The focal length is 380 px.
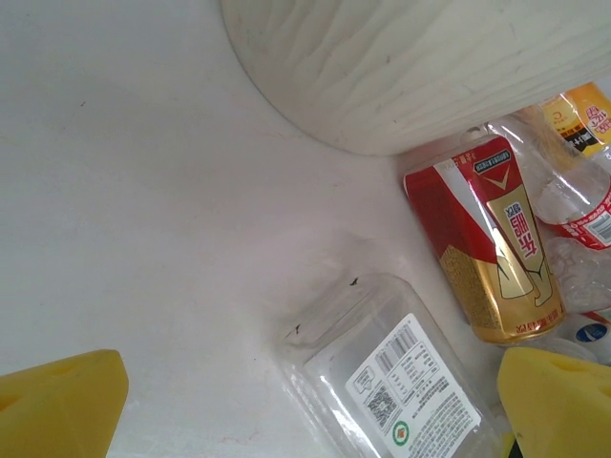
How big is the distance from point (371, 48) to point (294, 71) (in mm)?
60

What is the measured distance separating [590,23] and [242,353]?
8.72 inches

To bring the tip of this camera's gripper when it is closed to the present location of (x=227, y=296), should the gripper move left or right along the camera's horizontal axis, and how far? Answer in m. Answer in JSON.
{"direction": "left", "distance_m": 0.049}

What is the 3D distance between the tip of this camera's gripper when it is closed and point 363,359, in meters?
0.12

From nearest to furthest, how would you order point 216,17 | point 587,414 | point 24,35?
1. point 587,414
2. point 24,35
3. point 216,17

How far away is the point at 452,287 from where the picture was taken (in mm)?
287

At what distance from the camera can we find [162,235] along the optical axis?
0.22 metres

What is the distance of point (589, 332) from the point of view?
12.91 inches

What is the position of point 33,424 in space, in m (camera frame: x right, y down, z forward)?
(-0.048, 0.034, 0.065)

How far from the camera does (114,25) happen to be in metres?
0.23

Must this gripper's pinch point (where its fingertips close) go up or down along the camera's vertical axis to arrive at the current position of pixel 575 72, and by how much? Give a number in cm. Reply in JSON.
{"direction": "up", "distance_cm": 9.8}

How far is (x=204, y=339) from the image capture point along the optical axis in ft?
0.72

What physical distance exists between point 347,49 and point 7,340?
219 millimetres

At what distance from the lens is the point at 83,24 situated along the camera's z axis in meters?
0.22

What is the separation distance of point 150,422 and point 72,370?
0.493 ft

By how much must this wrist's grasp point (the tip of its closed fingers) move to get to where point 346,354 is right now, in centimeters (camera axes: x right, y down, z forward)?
(2.0, 3.4, 11.1)

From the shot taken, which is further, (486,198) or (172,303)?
(486,198)

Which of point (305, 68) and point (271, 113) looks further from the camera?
point (271, 113)

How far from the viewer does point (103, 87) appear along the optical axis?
218mm

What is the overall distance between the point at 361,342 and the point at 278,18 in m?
0.18

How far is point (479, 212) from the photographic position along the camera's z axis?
24.3cm

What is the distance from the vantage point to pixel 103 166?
0.21 metres

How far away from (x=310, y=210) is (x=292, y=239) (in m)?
0.03

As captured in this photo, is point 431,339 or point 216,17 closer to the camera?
point 431,339

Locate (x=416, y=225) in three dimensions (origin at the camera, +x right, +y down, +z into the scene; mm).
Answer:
(87, -2, 295)

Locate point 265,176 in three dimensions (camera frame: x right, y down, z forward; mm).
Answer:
(-27, -34, 250)

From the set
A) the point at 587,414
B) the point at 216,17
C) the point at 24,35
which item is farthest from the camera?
the point at 216,17
